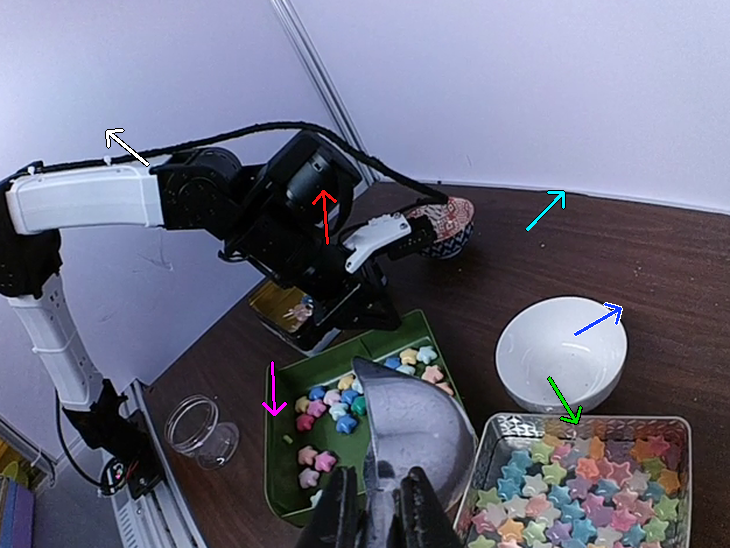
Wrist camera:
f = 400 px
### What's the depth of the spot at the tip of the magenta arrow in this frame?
41.7 cm

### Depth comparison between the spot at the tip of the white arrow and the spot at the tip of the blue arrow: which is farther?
The spot at the tip of the white arrow

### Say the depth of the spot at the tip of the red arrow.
32.3 cm

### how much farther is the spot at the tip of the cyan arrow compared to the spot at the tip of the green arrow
30.5 cm

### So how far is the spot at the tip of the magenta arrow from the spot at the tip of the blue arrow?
40.4 cm

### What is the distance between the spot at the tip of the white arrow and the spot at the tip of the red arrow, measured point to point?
54.8 cm

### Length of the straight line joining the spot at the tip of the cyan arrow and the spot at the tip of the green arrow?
42.3 cm

